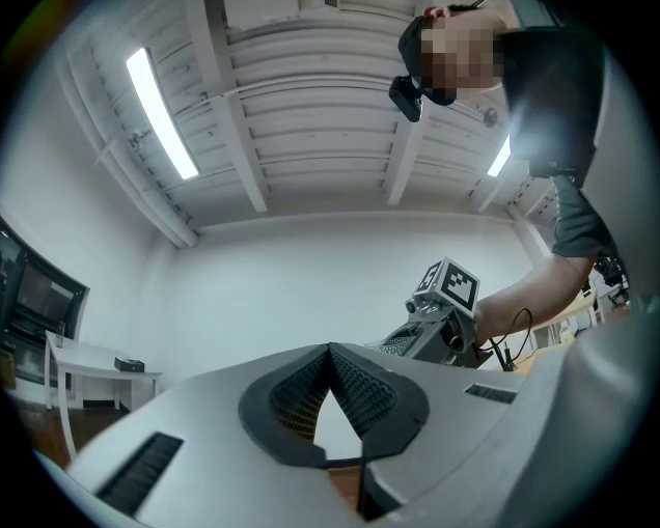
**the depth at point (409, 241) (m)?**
1.7 m

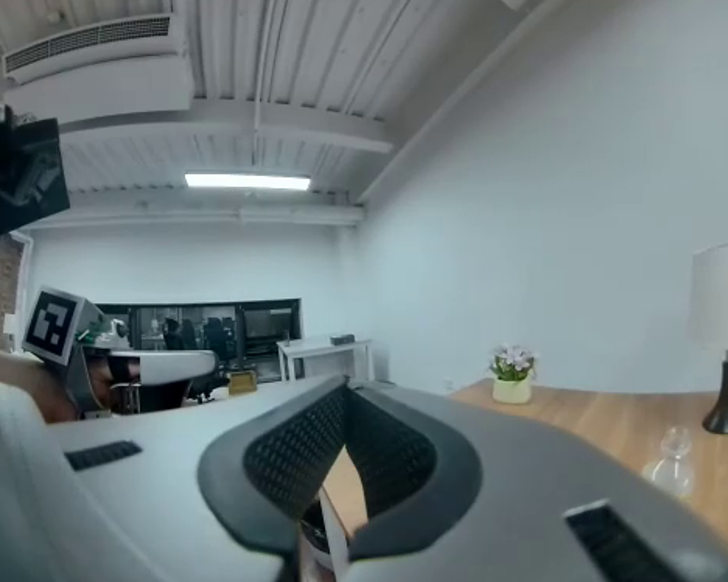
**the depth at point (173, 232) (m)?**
2.8 m

